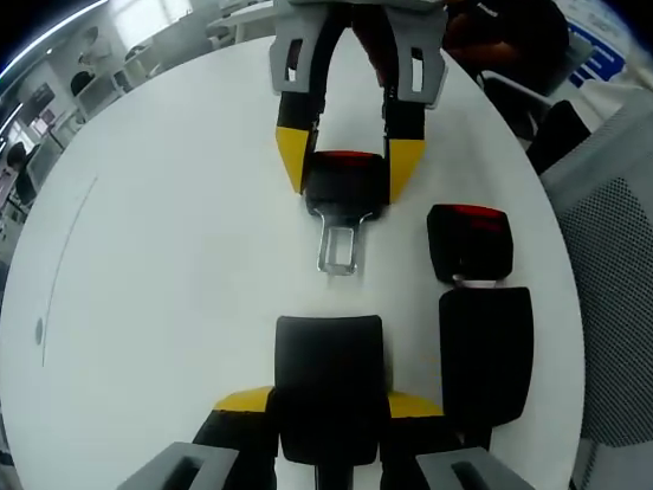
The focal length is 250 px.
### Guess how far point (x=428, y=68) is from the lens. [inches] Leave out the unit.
4.2

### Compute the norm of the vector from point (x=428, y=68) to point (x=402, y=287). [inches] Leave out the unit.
5.1

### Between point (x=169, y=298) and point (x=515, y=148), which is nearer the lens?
point (x=169, y=298)

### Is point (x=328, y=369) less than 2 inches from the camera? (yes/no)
no

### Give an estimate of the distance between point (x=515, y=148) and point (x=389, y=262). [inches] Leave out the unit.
8.0

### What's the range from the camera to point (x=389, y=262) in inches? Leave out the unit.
5.9

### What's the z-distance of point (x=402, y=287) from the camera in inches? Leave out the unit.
5.6

